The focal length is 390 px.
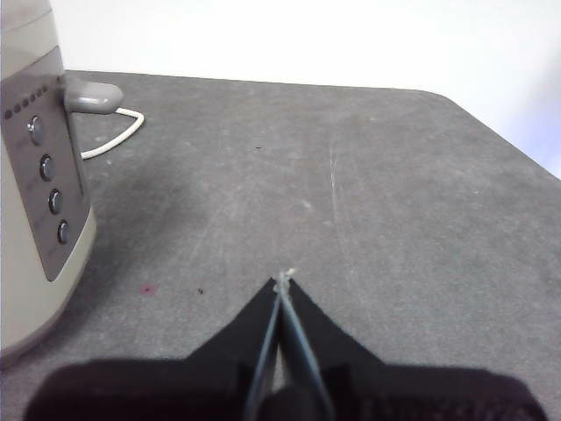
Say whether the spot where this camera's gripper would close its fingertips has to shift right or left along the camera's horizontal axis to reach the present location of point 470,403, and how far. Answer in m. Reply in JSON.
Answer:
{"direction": "right", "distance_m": 0.025}

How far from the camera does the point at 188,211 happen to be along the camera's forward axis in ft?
1.212

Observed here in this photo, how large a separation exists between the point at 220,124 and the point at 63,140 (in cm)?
33.3

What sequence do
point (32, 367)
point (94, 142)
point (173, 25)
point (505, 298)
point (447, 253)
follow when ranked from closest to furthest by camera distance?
point (32, 367), point (505, 298), point (447, 253), point (94, 142), point (173, 25)

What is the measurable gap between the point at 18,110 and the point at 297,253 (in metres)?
0.218

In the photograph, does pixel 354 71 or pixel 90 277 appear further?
pixel 354 71

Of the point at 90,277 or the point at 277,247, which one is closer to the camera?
the point at 90,277

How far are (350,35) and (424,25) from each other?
132 mm

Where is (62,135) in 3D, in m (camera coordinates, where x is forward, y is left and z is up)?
(0.227, 0.128, 0.042)

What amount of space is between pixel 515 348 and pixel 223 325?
7.89 inches

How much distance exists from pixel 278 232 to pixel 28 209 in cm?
20.2

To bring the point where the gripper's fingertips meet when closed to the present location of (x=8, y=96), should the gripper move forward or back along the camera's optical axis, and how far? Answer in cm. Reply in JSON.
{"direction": "forward", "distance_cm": 3.9}

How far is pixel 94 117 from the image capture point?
0.530m

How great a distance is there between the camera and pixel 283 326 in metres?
0.112

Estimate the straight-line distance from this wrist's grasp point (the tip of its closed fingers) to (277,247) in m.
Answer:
0.205

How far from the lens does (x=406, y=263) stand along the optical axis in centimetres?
33.6

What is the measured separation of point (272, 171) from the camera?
45.2 centimetres

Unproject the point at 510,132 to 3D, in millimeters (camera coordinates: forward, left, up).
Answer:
(829, -465, 160)

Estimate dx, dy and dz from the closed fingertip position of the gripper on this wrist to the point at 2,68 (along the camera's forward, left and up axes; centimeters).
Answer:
(3.3, 12.1, 8.5)

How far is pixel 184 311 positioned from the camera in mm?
271

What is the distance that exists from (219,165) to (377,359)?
0.389 meters

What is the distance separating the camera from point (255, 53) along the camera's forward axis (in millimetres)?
709

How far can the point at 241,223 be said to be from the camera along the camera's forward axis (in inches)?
14.27

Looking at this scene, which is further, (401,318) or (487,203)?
(487,203)

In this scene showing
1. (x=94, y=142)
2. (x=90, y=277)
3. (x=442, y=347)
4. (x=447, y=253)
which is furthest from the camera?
(x=94, y=142)

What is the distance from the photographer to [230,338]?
0.088m

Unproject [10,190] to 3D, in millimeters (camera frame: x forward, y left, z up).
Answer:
(180, 126, 8)
